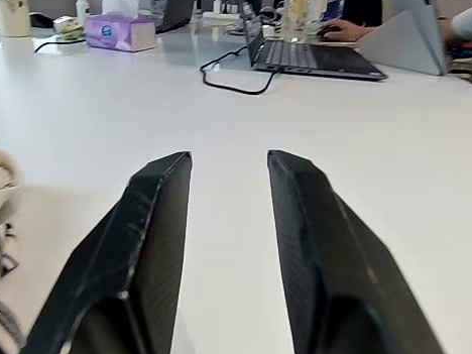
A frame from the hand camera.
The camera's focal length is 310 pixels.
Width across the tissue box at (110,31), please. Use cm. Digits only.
7.4
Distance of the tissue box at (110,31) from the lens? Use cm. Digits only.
70.9
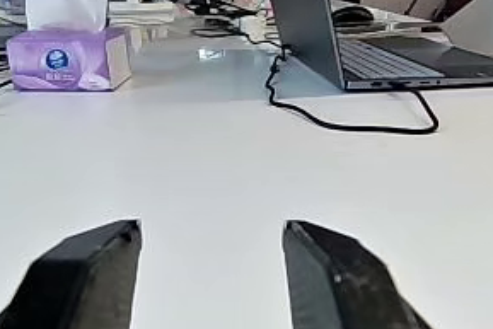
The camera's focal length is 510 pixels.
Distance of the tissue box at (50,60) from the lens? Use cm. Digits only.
60.0
